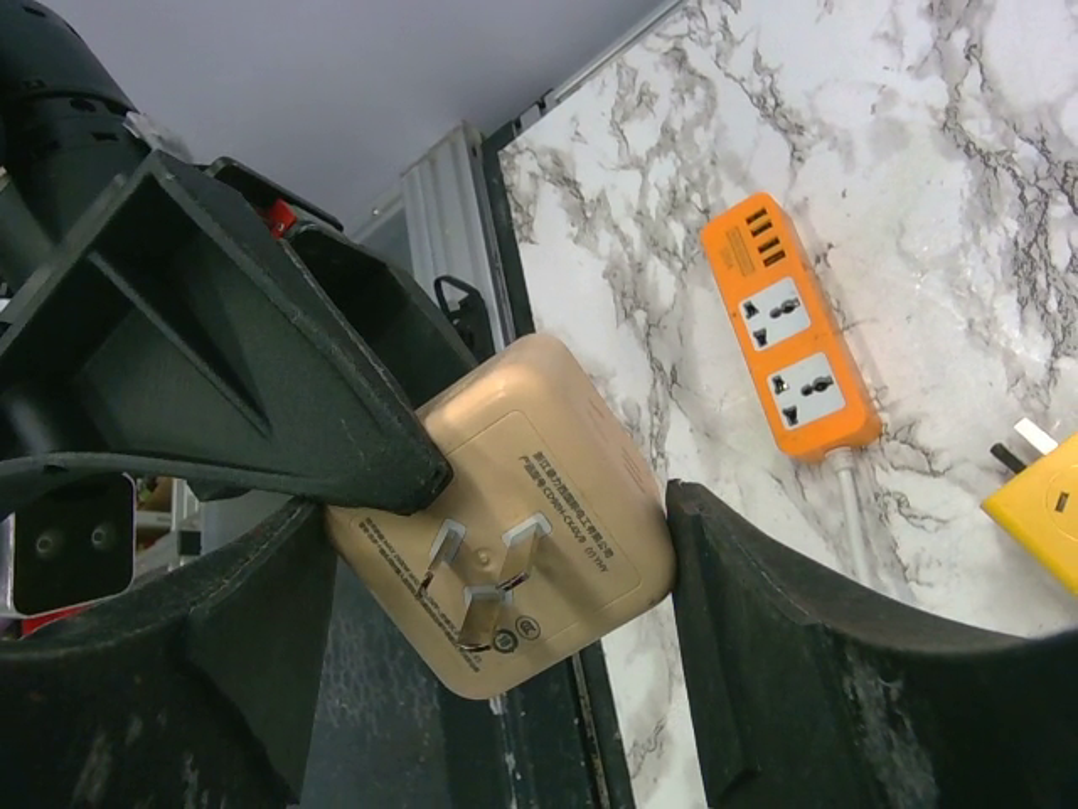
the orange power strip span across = 5.1 cm
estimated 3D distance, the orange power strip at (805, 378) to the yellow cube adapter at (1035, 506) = 12.3 cm
